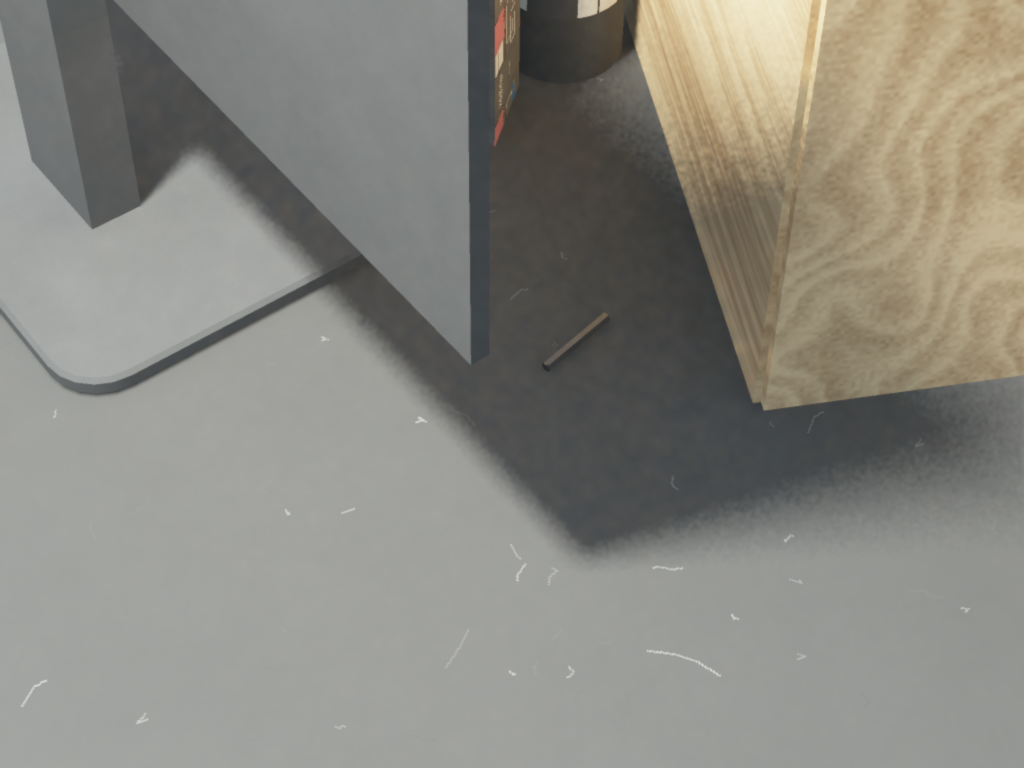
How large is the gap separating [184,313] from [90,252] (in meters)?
0.057

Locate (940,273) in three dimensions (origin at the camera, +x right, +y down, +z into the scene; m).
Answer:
(0.171, -0.044, 0.854)

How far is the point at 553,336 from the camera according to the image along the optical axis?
0.927 metres

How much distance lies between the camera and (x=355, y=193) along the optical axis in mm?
756

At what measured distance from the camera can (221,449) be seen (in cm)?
88.5

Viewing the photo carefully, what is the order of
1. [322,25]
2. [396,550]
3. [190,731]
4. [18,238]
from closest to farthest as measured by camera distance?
[322,25] < [190,731] < [396,550] < [18,238]

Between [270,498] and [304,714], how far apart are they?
0.103 m

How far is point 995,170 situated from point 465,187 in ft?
0.786

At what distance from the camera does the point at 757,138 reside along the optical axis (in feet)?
2.747

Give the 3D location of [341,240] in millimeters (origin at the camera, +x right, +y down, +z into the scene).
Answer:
(-75, -64, 949)

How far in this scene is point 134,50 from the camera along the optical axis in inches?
40.56

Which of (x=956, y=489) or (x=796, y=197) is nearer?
(x=796, y=197)

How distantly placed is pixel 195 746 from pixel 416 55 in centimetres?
28.3

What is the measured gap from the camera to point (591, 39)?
3.331 ft

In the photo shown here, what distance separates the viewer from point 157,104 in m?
1.006

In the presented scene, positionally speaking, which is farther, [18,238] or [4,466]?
[18,238]

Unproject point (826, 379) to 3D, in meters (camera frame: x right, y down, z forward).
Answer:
(0.131, -0.002, 0.892)

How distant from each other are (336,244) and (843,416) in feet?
0.769

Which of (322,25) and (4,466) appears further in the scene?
(4,466)

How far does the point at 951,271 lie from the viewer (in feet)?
2.802

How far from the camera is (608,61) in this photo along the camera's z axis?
1.035 m

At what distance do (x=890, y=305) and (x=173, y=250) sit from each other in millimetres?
313

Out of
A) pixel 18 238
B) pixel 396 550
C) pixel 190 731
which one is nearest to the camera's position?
pixel 190 731
